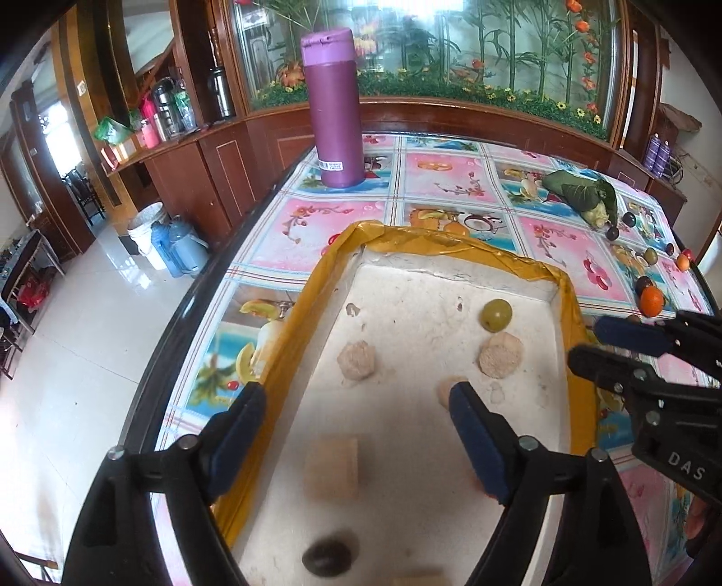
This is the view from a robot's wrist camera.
[request] does the spot at pixel x=329, y=297 sit closer to the lens than the spot at pixel x=386, y=153 does
Return a boolean.
[reply] true
[request] does the spot at pixel x=226, y=173 sit closer to the lens than the spot at pixel x=354, y=228 does
Return a boolean.
[reply] false
[request] does the spot at pixel x=171, y=310 sit closer to the lens than the spot at pixel x=475, y=281 does
Return a boolean.
[reply] false
[request] Give me the direct distance from the spot at pixel x=354, y=228 to the spot at pixel x=226, y=173. (Unit: meters) Round it.
[reply] Around 1.28 meters.
[request] I want to know how far the spot at pixel x=235, y=162 is from the camera. (Unit: meters) Round it.
[reply] Estimated at 1.12 meters.
